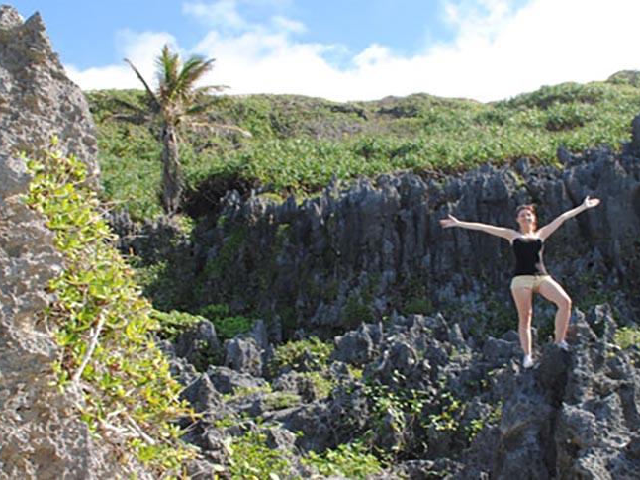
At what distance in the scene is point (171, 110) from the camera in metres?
19.2

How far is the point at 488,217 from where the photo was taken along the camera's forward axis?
13722 mm

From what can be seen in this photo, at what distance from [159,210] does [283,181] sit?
338 cm

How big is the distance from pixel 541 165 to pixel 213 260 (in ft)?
23.6

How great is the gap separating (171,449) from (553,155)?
1553 cm

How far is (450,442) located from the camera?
7.32 metres

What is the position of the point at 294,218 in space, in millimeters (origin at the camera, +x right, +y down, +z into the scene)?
(-513, -434, 15606)

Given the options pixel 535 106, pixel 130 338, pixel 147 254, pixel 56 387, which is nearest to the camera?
pixel 56 387

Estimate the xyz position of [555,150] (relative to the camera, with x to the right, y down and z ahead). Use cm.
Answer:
(541, -205, 1795)

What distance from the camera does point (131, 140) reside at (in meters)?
30.9

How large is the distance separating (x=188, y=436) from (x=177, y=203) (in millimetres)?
14831

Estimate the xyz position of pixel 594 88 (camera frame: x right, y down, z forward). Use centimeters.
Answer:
(1138, -626, 3230)

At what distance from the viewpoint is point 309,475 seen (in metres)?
5.06

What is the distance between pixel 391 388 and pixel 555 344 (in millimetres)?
2967

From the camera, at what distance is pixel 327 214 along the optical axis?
592 inches

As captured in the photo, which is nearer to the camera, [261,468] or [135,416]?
[135,416]

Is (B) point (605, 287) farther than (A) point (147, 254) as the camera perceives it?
No

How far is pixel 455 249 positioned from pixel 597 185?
2648 mm

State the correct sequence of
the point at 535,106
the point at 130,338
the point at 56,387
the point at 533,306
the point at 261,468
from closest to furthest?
the point at 56,387 → the point at 130,338 → the point at 261,468 → the point at 533,306 → the point at 535,106

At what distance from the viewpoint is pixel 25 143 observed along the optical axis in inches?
141

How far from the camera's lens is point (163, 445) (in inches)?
140

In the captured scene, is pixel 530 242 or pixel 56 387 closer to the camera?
pixel 56 387

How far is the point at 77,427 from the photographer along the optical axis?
2.92 meters
